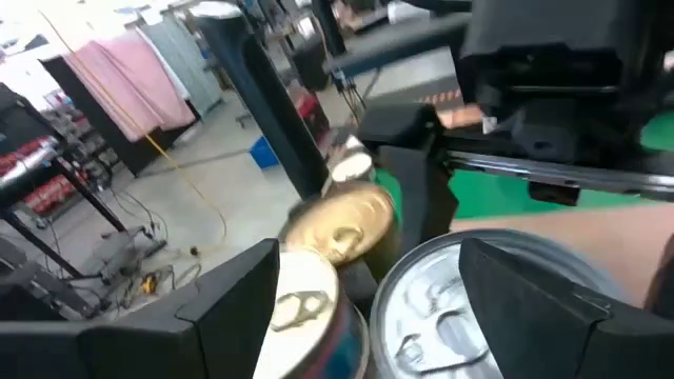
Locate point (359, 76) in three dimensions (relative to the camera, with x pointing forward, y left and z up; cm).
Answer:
(100.7, -5.8, 34.4)

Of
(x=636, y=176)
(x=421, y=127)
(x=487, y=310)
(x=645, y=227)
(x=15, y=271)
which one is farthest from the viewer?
(x=15, y=271)

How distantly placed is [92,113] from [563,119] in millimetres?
4815

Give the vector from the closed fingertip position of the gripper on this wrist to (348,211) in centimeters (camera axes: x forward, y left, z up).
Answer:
(11.6, 0.5, 0.7)

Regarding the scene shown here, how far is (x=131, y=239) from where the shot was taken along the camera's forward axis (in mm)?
2957

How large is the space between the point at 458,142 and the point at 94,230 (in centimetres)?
422.6

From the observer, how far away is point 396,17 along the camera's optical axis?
1140 millimetres

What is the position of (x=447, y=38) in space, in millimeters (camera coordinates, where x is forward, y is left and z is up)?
(905, -286, 412)

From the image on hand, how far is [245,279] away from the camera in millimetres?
78

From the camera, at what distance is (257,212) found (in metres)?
2.583

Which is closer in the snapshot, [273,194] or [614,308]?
[614,308]

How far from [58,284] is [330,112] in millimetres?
2607

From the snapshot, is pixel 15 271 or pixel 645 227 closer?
pixel 645 227

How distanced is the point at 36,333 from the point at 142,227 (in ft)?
11.452

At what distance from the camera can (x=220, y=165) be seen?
12.109ft

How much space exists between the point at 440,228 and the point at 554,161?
2.36 inches

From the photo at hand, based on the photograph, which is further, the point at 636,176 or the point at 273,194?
the point at 273,194

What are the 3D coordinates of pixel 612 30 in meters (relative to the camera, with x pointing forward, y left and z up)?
(0.090, -0.073, 0.044)

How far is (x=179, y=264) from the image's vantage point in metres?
2.437

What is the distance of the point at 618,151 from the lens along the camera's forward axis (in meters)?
0.135

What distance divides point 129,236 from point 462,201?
3.245 m

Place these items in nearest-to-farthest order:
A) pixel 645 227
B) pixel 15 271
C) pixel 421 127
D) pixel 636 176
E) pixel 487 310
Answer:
1. pixel 487 310
2. pixel 636 176
3. pixel 421 127
4. pixel 645 227
5. pixel 15 271

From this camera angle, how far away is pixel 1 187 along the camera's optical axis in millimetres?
2266

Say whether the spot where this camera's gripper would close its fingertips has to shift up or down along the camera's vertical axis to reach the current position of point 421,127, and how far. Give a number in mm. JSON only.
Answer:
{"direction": "up", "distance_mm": 52}

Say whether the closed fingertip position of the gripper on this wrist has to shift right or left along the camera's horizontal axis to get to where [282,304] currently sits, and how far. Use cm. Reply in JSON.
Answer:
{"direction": "left", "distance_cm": 3.7}

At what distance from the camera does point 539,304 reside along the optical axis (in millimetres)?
70

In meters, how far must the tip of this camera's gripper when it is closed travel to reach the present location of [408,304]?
0.032
